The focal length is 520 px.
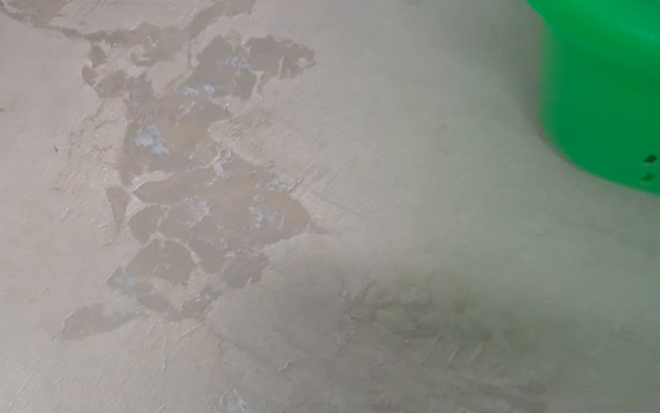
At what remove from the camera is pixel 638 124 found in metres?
0.18

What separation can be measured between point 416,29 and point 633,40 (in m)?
0.14

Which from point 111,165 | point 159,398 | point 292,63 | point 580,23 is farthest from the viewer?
point 292,63

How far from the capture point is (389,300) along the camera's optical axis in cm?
20.8

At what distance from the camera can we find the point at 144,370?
7.72 inches

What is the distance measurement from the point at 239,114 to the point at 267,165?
32mm

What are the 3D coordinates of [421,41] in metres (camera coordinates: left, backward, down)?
(-0.040, -0.266, -0.072)

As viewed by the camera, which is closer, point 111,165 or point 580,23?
point 580,23

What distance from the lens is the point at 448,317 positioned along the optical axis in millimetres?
205

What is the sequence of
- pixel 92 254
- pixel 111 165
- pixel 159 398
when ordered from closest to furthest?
pixel 159 398 → pixel 92 254 → pixel 111 165

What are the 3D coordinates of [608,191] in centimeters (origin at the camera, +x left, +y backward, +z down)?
(-10.2, -22.7, -0.4)

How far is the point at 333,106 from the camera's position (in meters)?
0.25

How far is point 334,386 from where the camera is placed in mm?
193

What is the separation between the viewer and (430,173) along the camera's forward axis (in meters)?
0.23

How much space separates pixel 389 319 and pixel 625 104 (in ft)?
0.32

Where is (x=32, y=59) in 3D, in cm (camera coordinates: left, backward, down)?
(17.3, -27.9, -8.1)

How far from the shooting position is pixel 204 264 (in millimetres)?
217

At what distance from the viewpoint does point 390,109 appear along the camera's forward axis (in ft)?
0.82

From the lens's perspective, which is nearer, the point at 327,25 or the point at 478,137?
the point at 478,137

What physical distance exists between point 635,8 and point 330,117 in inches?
5.12

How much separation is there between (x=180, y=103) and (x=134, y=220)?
0.06 metres

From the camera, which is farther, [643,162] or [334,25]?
[334,25]

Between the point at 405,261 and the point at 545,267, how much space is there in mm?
49
